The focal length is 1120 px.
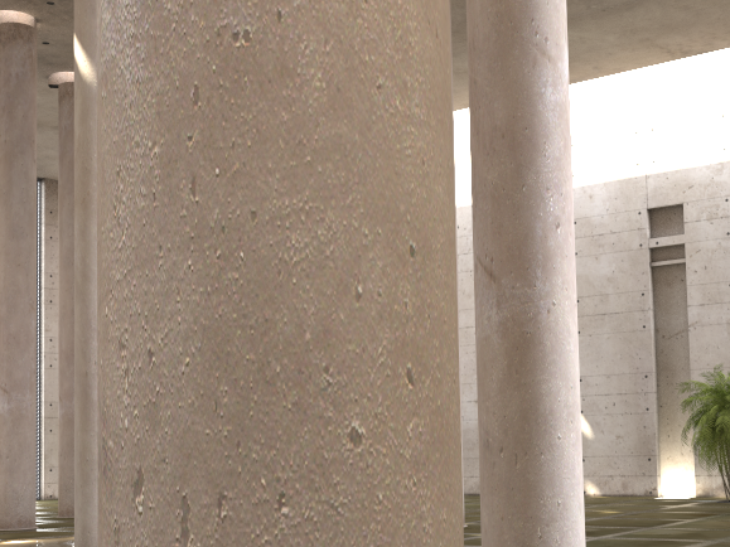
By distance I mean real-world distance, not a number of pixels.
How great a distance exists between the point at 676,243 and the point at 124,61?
88.1 ft

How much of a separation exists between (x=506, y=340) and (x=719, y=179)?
20.8 meters

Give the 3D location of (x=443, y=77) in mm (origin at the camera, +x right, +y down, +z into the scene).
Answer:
(173, -429, 2486)

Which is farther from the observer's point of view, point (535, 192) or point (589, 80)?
point (589, 80)

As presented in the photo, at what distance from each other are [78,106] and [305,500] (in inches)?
520

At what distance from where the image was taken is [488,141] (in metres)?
8.62

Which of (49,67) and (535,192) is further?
(49,67)

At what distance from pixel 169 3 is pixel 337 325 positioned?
73cm

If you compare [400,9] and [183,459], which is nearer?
[183,459]

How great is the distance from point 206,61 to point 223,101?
9cm

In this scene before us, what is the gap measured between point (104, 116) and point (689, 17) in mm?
23533

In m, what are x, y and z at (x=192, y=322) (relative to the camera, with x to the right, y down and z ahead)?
(-0.33, 0.09, 2.18)

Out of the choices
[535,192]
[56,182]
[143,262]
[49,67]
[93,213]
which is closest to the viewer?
[143,262]

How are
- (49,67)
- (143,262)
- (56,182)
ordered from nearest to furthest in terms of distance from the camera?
(143,262)
(49,67)
(56,182)

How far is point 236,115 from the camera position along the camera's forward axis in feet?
7.28

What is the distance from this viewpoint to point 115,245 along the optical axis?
2334mm

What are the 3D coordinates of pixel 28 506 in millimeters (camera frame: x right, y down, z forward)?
(-6692, 4643, 22493)

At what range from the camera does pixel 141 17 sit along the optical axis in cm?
233

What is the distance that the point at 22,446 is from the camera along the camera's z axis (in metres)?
22.6

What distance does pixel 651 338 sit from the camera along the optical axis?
28022 millimetres

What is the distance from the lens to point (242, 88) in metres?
2.22

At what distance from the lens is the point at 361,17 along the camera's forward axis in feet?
7.54

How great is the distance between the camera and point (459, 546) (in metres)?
2.36
